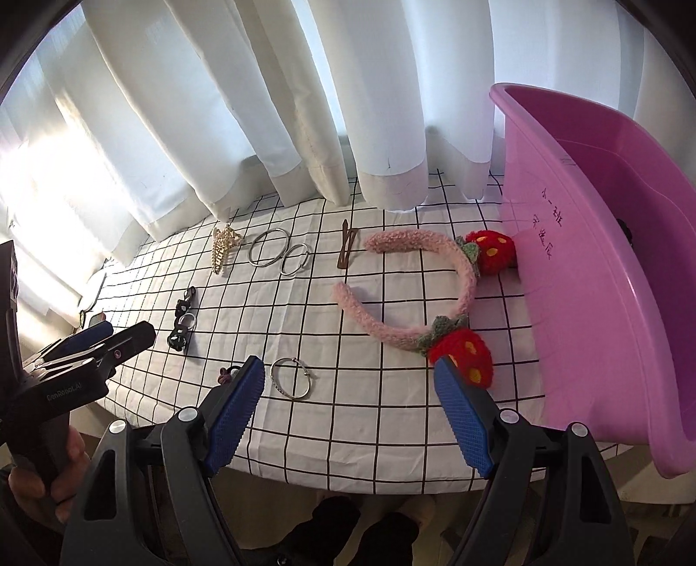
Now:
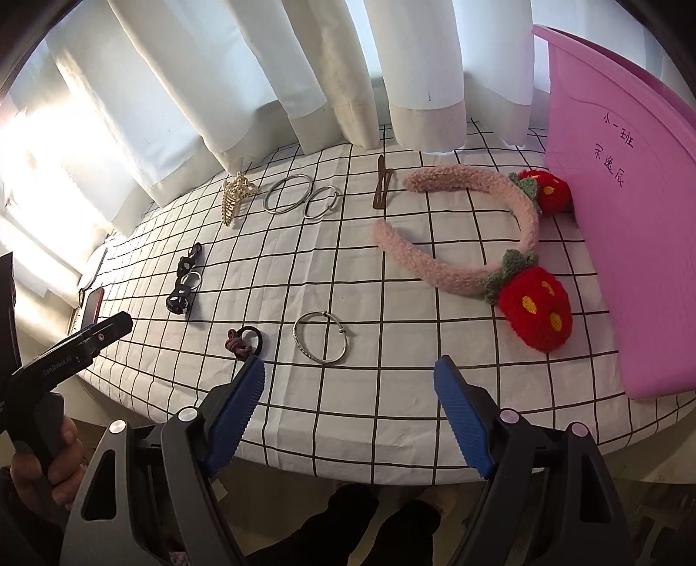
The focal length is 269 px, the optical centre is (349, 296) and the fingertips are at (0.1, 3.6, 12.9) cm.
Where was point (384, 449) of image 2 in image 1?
[336, 465]
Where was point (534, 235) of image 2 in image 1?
[468, 299]
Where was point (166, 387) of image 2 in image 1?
[169, 410]
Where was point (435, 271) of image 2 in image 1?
[377, 332]
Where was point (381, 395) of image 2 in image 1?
[335, 424]
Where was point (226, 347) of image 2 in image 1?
[218, 382]
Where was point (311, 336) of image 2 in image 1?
[284, 376]
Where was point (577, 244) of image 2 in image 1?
[517, 299]
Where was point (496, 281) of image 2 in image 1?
[426, 342]
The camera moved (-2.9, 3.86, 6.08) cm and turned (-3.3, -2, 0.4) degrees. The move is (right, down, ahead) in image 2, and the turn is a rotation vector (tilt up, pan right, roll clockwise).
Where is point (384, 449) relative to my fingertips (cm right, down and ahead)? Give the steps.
Match in image 1: (336, 465)
Lens distortion: too large to triangulate
Estimated depth ~ 17.2 cm
Right of the camera ~ 2.5 cm
Down from the camera ~ 11.2 cm
Offset = (right, down, depth) - fingertips = (2.5, 11.2, 17.2) - (0.1, 3.6, 12.9) = (2.4, 7.6, 4.3) cm
Between the fingers? no
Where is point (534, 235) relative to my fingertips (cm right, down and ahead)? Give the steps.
Match in image 1: (468, 299)
Lens distortion: too large to triangulate
Estimated depth ~ 17.9 cm
Right of the camera ~ 15.3 cm
Down from the camera ~ -5.1 cm
Offset = (right, down, depth) - fingertips = (15.3, -5.1, 17.9) - (0.1, 3.6, 12.9) = (15.2, -8.7, 5.0) cm
Between the fingers? no
